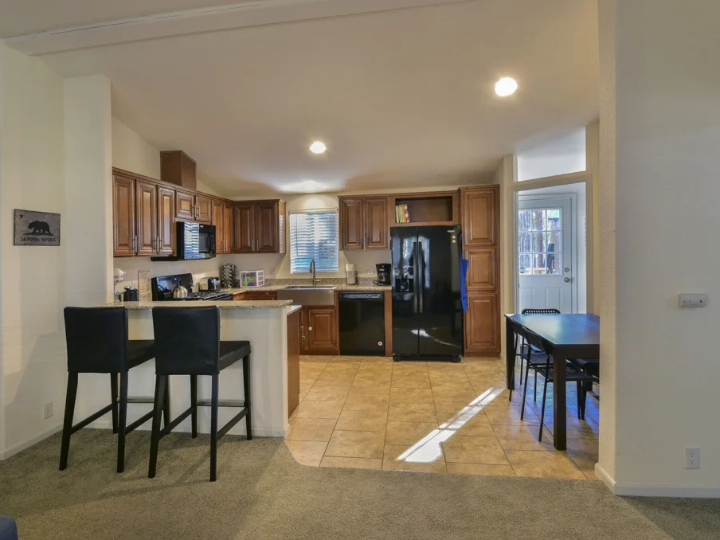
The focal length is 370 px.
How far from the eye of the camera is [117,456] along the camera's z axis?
234cm

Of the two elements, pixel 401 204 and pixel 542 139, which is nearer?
pixel 542 139

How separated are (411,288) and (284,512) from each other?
3.09 m

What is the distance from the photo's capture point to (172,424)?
2.26m

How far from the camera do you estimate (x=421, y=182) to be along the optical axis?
507 centimetres

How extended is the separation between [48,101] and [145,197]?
95 cm

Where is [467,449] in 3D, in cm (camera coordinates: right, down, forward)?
(70, 117, 243)

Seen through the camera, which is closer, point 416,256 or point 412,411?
point 412,411

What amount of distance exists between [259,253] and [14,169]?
3.20 m

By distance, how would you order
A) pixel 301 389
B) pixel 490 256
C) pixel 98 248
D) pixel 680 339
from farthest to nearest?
pixel 490 256
pixel 301 389
pixel 98 248
pixel 680 339

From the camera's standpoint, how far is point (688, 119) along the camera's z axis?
190 cm

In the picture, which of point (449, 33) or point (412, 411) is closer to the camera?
point (449, 33)

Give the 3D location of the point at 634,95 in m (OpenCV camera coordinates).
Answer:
(1.41, -0.90, 1.92)

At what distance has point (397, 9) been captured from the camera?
7.55 feet

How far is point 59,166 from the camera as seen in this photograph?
9.05ft

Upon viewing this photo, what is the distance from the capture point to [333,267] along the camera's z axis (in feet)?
18.0

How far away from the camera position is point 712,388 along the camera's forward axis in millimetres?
1911

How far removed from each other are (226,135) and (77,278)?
194cm

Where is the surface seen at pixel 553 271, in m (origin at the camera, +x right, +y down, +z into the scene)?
(2.90, 0.02, 5.59)

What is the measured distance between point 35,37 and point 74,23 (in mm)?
294

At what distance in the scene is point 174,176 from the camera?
4108 mm

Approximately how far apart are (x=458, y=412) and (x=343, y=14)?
117 inches

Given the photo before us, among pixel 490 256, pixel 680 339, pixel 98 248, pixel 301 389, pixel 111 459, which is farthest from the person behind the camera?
pixel 490 256
